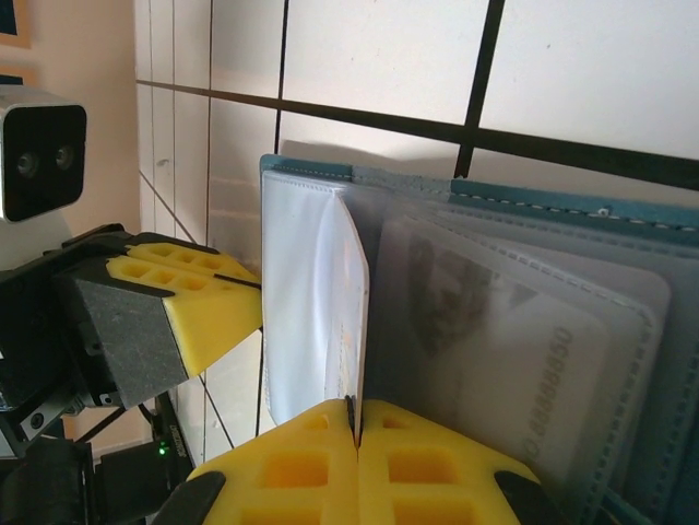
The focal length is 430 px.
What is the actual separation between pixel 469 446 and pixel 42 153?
0.178 meters

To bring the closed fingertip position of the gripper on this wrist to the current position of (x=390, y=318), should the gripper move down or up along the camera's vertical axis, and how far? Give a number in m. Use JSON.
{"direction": "up", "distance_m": 0.022}

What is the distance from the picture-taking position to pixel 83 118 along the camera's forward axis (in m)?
0.178

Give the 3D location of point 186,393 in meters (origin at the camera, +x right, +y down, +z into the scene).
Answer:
(-0.143, 0.111, 0.377)

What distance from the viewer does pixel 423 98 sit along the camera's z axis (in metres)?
0.101

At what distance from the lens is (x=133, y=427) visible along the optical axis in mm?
696

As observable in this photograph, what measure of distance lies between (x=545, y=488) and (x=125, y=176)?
23.97 inches

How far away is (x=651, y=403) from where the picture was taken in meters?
0.060

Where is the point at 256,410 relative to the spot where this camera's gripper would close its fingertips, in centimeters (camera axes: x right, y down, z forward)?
(-5.0, 3.9, 12.9)

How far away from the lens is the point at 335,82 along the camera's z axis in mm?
132

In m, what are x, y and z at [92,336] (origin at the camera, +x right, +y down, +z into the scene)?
(-0.101, 0.027, 0.169)

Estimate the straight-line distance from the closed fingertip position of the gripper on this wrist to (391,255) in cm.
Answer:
3.9

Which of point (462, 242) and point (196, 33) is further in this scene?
point (196, 33)

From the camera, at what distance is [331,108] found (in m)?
0.136

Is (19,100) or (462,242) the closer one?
(462,242)

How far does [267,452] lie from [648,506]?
0.057 meters

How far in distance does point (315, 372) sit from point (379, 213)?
0.192ft

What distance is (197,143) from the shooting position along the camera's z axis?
0.915ft

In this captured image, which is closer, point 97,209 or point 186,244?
point 186,244

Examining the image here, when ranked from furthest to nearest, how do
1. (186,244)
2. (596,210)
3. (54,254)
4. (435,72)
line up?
(186,244) → (54,254) → (435,72) → (596,210)

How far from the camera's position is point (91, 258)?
0.588 feet

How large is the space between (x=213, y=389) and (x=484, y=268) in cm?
25.8

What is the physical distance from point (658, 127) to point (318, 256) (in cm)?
8.6

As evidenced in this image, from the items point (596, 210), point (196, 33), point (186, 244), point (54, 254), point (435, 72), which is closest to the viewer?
point (596, 210)

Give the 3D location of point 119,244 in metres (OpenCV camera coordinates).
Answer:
(-0.100, -0.010, 0.187)

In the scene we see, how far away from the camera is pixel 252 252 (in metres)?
0.206

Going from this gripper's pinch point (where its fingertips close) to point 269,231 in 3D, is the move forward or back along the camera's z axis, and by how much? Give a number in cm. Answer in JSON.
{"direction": "forward", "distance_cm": 5.4}
